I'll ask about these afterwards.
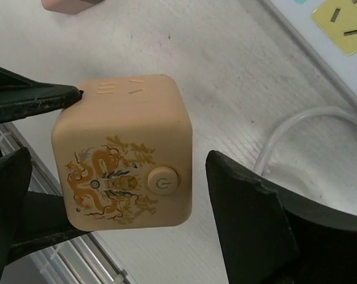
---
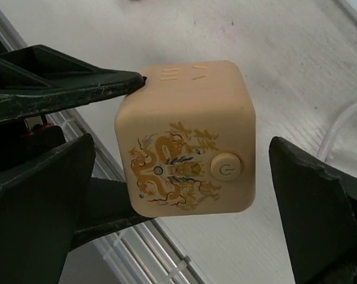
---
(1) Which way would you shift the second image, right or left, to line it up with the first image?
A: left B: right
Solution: A
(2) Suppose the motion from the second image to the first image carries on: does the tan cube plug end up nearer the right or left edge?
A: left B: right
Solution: A
